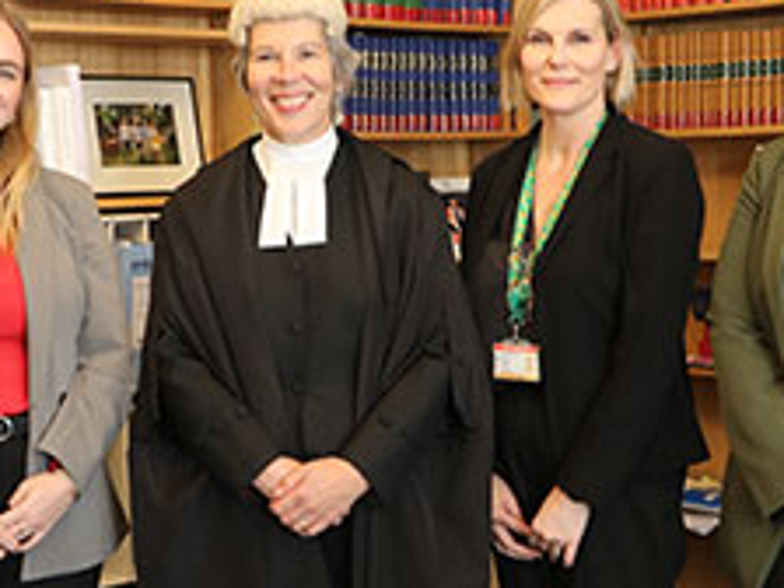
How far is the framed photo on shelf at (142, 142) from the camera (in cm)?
402.3
